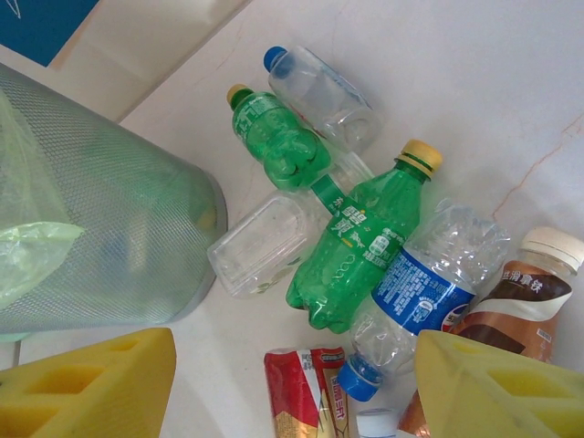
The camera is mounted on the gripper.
Question: If a finger tracing straight across the picture must touch the green bottle @ (x=378, y=216) before the brown-labelled bottle @ (x=514, y=319), does it start from the left or right?
Answer: left

Question: If a sheet slid horizontally across the camera's lens and covered the brown-labelled bottle @ (x=514, y=319) before the green bottle @ (x=378, y=216), which side did it come in from, right or left?
Answer: right

